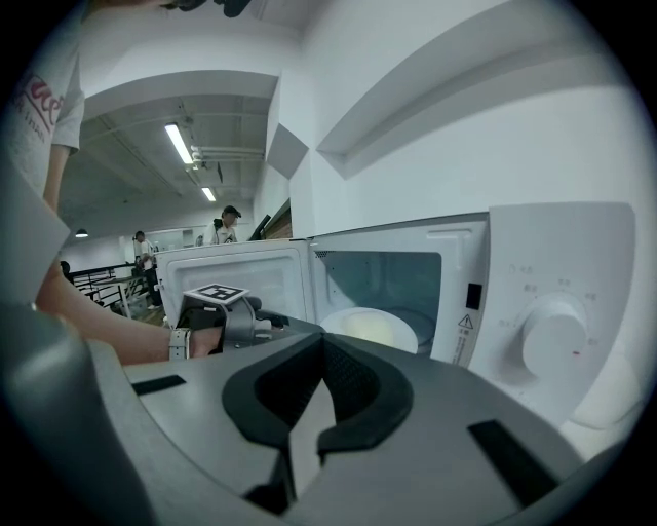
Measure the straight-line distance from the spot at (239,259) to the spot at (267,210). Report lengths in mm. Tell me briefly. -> The estimated distance from the spot at (267,210) to the spot at (239,259) is 2448 millimetres.
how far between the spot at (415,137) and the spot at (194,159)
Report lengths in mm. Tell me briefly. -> The distance from the spot at (415,137) to the spot at (194,159) is 3689 millimetres.
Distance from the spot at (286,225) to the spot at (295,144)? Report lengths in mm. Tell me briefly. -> The spot at (295,144) and the spot at (286,225) sit about 1453 millimetres from each other.
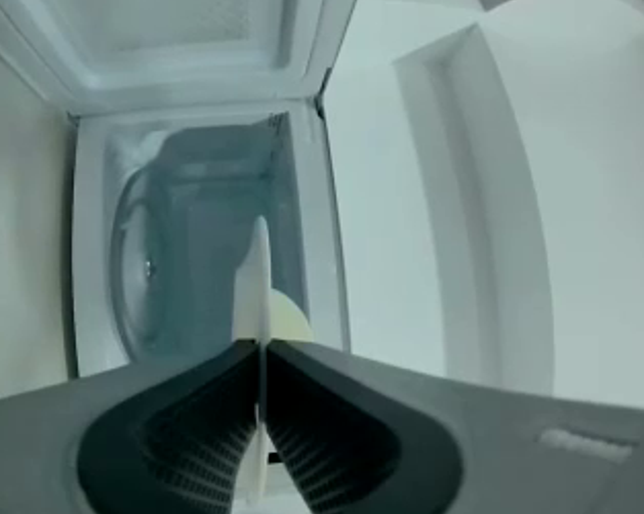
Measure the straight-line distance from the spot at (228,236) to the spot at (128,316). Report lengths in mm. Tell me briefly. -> The estimated distance from the spot at (128,316) to the spot at (228,236) is 257 millimetres.
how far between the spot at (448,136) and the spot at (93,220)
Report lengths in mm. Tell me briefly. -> The distance from the spot at (448,136) to the spot at (93,220) is 753 millimetres.
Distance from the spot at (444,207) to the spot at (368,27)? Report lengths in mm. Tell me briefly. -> The spot at (368,27) and the spot at (444,207) sit about 434 millimetres from each other.
